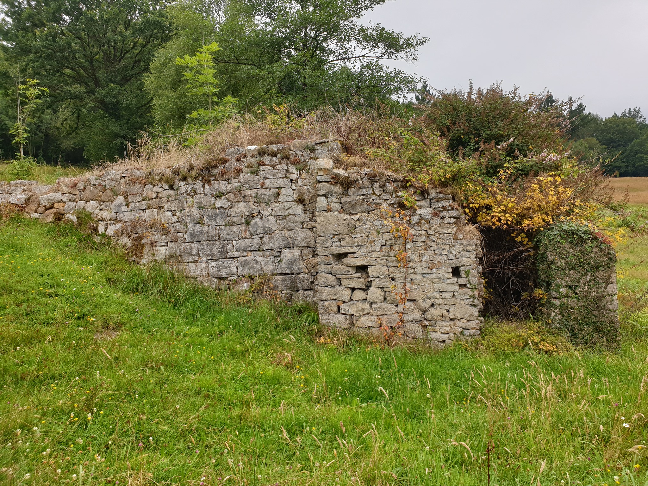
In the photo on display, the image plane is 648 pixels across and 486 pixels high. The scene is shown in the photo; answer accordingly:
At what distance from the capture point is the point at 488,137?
7508 mm

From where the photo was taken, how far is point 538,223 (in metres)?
5.72

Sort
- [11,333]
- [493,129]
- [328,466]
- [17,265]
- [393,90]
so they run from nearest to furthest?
[328,466], [11,333], [17,265], [493,129], [393,90]

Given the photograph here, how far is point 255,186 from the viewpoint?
270 inches

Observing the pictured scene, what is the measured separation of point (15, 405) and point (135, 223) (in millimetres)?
4874

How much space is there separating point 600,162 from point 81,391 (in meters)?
9.10

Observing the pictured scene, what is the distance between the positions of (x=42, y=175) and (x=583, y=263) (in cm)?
1402

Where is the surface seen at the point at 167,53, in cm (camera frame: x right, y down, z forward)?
(-824, -997, 1858)

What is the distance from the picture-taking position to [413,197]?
18.3ft

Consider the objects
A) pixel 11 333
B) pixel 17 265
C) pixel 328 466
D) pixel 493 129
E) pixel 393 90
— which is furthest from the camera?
pixel 393 90

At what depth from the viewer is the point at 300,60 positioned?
14.8m

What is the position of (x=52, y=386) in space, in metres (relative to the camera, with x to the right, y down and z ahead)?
(-2.78, 1.47, 3.62)

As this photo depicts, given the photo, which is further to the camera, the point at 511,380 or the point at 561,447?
the point at 511,380

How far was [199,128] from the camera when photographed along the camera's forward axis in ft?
29.6

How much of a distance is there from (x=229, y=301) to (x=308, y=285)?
1.45 meters

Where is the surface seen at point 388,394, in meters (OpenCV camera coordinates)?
(0.77, 1.81, 4.25)

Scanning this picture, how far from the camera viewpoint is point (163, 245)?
7.38 m

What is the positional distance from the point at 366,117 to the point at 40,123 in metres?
23.9

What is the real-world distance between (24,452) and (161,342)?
2.10 meters

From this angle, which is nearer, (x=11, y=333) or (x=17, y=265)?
(x=11, y=333)

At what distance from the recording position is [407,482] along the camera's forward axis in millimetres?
2893

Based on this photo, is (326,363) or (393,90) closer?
(326,363)

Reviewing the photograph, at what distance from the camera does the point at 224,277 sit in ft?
22.6
